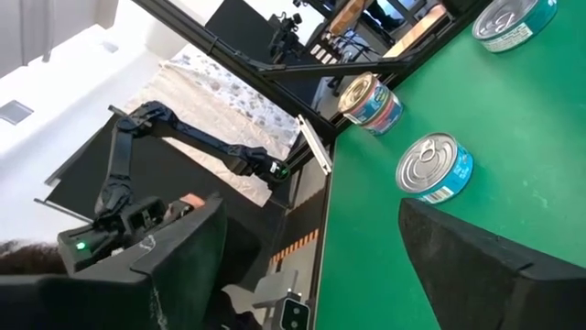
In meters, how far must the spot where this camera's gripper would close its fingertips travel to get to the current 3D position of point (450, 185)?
0.27

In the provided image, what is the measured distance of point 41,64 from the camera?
3.21m

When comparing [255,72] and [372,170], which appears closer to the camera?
[372,170]

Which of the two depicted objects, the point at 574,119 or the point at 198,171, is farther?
the point at 198,171

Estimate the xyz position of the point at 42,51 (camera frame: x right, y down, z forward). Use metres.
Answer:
(-2.760, -1.234, 3.274)

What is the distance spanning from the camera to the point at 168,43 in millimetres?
3760

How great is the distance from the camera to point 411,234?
0.10m

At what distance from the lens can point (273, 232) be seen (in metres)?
2.73

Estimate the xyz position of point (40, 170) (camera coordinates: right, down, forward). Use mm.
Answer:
(-2418, 69, 2847)

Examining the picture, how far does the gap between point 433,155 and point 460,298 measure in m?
0.31

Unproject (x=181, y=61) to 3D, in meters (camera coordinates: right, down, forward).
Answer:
(-1.154, -1.068, 3.137)

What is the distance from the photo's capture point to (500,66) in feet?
1.26

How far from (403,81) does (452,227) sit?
568mm

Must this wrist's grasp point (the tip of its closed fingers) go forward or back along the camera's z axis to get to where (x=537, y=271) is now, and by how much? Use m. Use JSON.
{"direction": "back", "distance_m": 0.051}

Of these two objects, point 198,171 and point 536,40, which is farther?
point 198,171

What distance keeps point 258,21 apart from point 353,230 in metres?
2.17

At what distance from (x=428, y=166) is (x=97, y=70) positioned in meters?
4.04

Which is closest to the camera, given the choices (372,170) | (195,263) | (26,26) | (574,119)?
(195,263)

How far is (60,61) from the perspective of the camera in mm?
3295

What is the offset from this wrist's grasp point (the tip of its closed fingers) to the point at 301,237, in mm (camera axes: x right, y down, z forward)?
(73, 566, 2226)

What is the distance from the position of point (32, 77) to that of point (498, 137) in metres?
4.18

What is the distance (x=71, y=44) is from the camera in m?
3.40

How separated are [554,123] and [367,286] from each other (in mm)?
264

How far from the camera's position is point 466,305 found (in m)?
0.07

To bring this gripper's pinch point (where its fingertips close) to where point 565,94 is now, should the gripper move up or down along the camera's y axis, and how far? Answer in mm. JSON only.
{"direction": "up", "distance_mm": 85}

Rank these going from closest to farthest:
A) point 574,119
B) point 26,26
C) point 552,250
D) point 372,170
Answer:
point 552,250 < point 574,119 < point 372,170 < point 26,26

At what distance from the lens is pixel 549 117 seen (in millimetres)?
290
